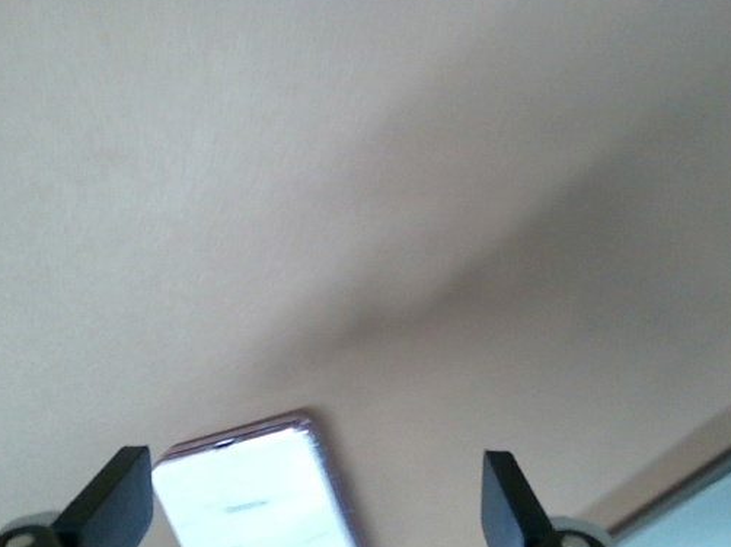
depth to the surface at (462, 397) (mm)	249
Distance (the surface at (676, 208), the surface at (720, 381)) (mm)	80
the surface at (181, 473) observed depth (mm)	249
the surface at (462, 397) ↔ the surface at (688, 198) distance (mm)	124
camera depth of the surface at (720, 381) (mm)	245
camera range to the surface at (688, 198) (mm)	227
